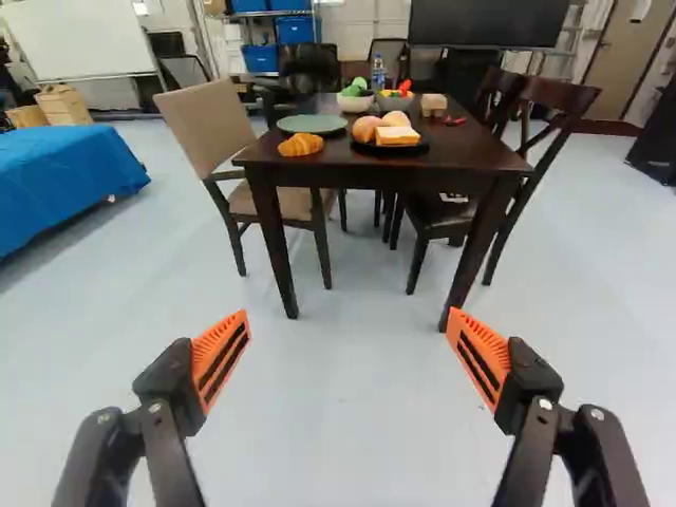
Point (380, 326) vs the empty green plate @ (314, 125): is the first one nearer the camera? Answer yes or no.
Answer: no
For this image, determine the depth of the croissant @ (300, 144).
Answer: 68.2 centimetres
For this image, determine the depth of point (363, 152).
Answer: 72.0 centimetres
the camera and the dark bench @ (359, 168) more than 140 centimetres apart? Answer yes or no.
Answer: no
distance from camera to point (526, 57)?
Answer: 353.7 centimetres
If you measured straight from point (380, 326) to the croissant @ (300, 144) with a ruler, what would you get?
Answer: 79.7 centimetres
